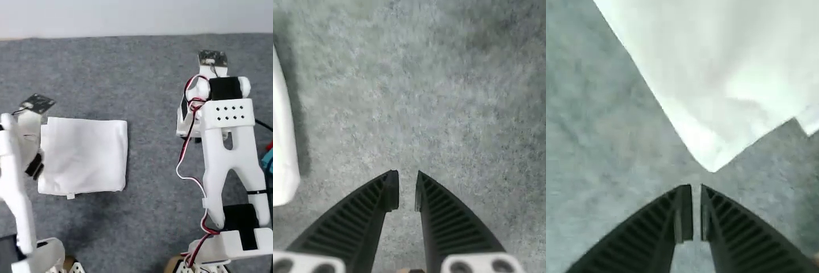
(1) What's the depth to the small label @ (816, 118)? Report lengths in centimeters.
Solution: 18.9
(2) Which of point (645, 128) and point (770, 242) is at the front, depth-wise?
Solution: point (770, 242)
(3) How far does the small label @ (816, 118) sit from point (645, 128)? Report lengths in centimeters.
Solution: 9.3
(4) Is point (783, 247) less than 4 centimetres from the camera? Reply YES or NO.
Solution: NO
(5) Where along the depth axis is point (646, 88), counting from the camera? Report lengths in centimeters.
Solution: 18.5
